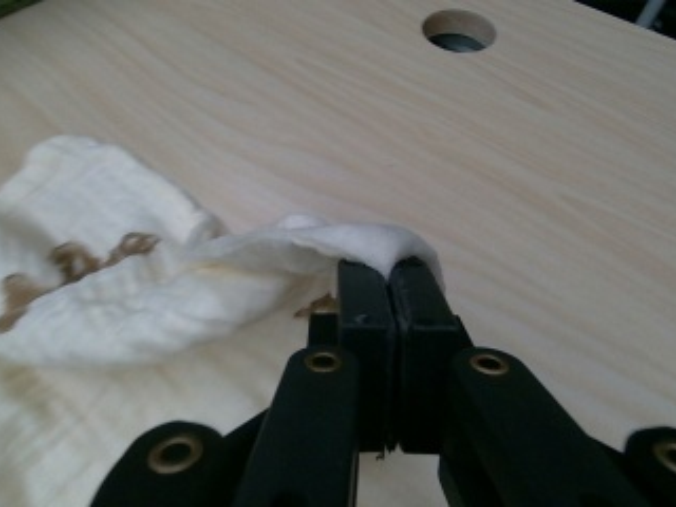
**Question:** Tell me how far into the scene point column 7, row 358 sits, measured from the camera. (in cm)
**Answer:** 17.0

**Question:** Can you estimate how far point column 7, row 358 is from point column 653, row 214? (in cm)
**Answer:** 29.2

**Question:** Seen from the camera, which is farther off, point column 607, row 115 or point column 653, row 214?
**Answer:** point column 607, row 115

